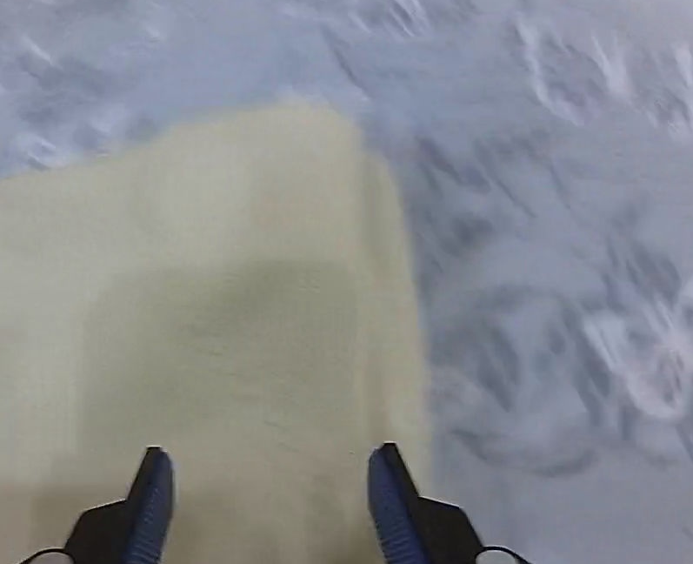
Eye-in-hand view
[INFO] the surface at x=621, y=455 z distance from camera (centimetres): 19.2
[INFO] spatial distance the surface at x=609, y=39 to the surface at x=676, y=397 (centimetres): 21.6
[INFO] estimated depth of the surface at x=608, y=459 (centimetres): 19.2
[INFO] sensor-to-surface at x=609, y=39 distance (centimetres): 28.4
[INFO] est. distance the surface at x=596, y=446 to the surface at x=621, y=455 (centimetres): 1.2
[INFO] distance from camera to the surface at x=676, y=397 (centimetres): 19.6
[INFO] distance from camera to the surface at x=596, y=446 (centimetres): 19.6
